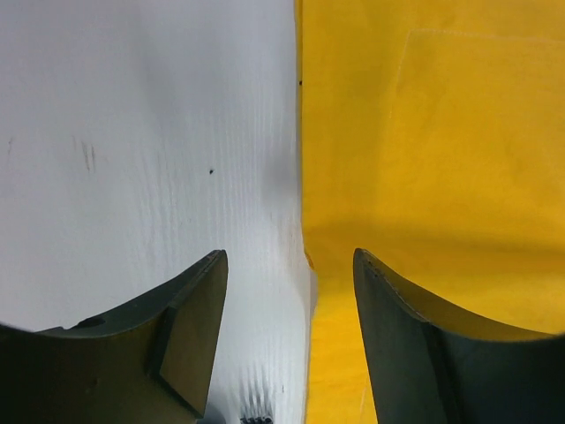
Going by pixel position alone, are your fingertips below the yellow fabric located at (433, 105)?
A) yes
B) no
A) yes
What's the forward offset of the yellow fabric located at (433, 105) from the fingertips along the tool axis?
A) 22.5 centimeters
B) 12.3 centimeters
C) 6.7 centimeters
C) 6.7 centimeters
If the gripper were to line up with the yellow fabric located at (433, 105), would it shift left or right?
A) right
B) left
A) right
